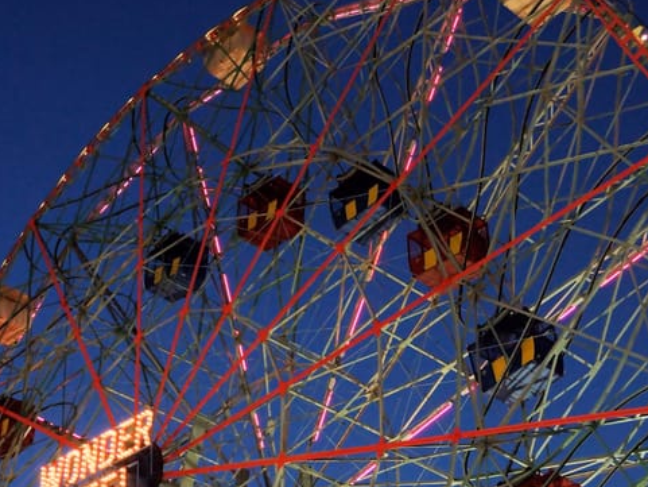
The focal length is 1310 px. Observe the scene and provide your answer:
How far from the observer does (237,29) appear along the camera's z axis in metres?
27.5

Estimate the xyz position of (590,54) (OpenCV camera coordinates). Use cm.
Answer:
(432, -305, 2119)

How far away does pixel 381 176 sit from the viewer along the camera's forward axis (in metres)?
22.6

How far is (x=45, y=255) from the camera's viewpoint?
94.5 ft

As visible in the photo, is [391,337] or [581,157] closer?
[581,157]

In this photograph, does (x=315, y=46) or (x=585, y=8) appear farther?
(x=315, y=46)

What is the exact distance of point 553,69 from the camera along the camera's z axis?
2190cm

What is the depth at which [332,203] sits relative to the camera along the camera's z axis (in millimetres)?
24363

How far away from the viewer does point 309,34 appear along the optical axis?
26.3 meters

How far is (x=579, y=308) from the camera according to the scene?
1969 centimetres

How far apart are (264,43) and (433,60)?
4.40 m

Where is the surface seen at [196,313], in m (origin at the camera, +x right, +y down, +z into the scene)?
(-2.57, 1.40, 26.28)

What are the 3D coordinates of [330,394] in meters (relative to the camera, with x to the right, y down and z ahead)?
(0.14, 3.03, 26.25)

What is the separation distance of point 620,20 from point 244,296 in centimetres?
827

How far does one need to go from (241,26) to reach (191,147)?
2.75 meters

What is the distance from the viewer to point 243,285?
74.1 feet

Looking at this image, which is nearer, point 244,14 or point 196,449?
point 196,449

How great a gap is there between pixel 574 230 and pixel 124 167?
12.5 m

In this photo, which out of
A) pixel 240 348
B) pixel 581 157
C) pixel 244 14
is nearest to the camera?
pixel 581 157

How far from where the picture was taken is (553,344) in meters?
20.9

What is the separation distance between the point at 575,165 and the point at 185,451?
8.09 meters

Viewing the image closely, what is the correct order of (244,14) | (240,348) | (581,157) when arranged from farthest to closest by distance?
(244,14) > (240,348) > (581,157)

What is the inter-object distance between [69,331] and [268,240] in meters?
5.76
